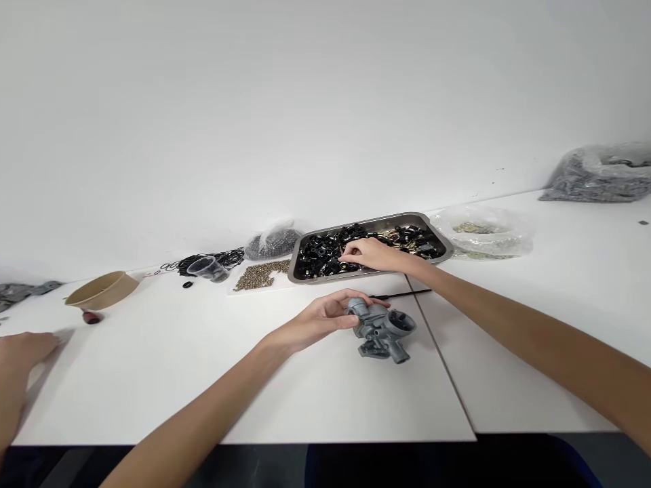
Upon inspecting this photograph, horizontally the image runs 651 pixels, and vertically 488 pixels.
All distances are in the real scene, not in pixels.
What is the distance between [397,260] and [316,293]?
0.196 m

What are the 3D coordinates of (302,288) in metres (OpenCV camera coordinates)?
(-0.047, 0.123, 0.443)

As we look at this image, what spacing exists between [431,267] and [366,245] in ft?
0.355

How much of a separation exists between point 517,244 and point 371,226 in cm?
29.6

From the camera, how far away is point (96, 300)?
2.070ft

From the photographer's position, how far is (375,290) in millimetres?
362

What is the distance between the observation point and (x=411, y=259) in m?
0.314

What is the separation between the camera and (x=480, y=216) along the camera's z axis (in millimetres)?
408

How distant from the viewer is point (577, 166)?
1.302ft

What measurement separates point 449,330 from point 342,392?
0.565 ft

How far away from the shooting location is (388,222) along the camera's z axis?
1.751 ft

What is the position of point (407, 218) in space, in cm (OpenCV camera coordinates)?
(19.8, -8.1, 49.8)

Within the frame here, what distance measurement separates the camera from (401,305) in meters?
0.332

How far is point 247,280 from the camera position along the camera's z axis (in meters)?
0.515

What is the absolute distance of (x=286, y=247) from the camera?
52.9cm

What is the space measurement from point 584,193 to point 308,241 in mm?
585

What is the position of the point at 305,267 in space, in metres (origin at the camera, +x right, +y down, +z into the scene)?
(-0.042, 0.065, 0.451)
